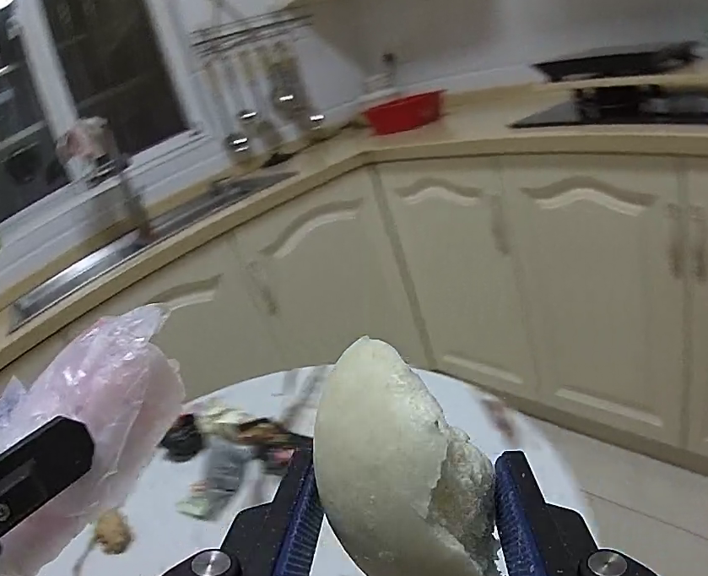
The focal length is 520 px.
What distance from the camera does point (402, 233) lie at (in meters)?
1.427

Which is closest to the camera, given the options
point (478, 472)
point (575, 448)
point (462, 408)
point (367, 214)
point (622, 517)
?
point (478, 472)

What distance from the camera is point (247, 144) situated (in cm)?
175.1

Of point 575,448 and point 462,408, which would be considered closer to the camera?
point 462,408

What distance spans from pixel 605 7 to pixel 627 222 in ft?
2.473

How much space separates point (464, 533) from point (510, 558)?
1.1 centimetres

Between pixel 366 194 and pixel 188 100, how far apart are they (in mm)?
775

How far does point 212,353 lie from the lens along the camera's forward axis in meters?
1.182

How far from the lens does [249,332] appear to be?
1.235 meters

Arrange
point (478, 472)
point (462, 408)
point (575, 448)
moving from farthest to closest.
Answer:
1. point (575, 448)
2. point (462, 408)
3. point (478, 472)

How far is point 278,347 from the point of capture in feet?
4.217

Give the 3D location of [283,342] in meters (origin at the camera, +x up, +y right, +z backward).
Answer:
(-0.134, -0.177, -1.291)

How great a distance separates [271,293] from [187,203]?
0.532 meters

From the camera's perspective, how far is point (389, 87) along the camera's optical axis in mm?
1928

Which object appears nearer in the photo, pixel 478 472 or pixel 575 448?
pixel 478 472

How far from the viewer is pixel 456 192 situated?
1199 millimetres

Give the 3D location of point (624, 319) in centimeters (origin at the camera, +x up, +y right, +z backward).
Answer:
(-5.8, 55.9, -98.3)

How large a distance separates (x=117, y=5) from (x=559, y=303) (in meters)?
1.709

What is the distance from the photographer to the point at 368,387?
10.9 cm

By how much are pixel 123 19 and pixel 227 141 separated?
0.614 metres

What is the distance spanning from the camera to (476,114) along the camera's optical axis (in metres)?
1.382

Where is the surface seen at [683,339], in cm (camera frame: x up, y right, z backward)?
(-9.1, 64.9, -88.4)

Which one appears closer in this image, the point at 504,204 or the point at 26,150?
the point at 504,204
